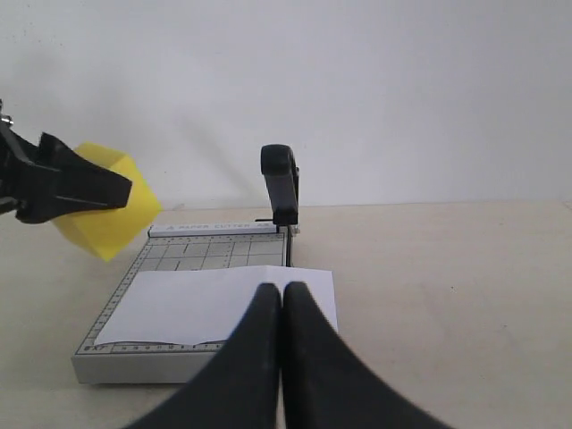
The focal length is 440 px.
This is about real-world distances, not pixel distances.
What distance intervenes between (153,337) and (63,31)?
0.46 m

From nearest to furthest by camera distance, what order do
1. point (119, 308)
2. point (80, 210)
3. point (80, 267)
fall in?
1. point (80, 210)
2. point (119, 308)
3. point (80, 267)

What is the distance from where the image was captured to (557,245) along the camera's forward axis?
55.7 cm

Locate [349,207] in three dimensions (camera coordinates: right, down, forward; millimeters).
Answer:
(105, 28, 689)

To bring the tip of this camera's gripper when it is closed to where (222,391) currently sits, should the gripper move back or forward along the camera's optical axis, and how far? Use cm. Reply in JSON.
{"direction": "back", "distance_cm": 5.1}

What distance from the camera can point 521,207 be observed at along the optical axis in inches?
25.76

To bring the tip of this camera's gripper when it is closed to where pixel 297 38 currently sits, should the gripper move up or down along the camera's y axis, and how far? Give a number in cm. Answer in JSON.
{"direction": "up", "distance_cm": 23.7}

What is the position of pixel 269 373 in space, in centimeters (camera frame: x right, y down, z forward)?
(-0.2, 3.2, 7.6)

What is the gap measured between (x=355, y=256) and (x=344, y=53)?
271 millimetres

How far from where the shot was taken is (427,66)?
598 mm

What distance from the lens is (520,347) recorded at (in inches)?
16.01

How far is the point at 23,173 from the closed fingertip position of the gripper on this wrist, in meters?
0.20

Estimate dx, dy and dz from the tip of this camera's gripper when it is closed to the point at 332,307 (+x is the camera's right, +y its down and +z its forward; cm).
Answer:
(4.9, 7.9, 30.6)

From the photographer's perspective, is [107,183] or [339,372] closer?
[339,372]

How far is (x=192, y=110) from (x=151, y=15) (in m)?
0.14

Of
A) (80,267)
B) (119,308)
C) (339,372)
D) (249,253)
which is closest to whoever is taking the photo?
(339,372)

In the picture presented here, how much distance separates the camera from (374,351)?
0.41 m

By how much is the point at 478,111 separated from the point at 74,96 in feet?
1.90

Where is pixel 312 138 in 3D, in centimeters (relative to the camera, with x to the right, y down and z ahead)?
(4.6, -7.6, 65.5)

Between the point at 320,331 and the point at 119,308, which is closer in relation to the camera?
the point at 320,331

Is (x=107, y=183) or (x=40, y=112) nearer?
(x=107, y=183)

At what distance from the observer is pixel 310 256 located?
565 millimetres

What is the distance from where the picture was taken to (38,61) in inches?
25.07

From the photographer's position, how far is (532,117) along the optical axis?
0.62 m

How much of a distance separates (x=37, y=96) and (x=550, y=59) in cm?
71.6

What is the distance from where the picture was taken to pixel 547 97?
604 mm

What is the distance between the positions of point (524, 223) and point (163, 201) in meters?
0.54
